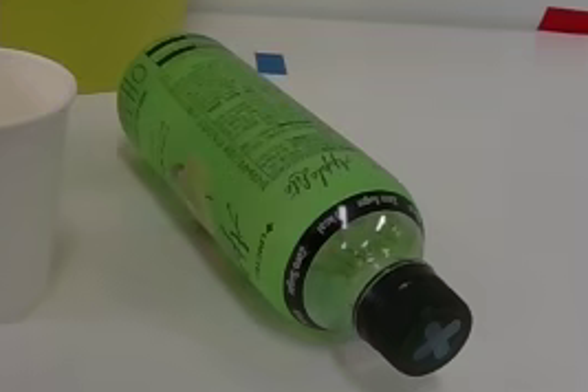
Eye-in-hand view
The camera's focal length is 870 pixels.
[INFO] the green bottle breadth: 6.1 cm
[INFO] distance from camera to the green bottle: 28.5 cm
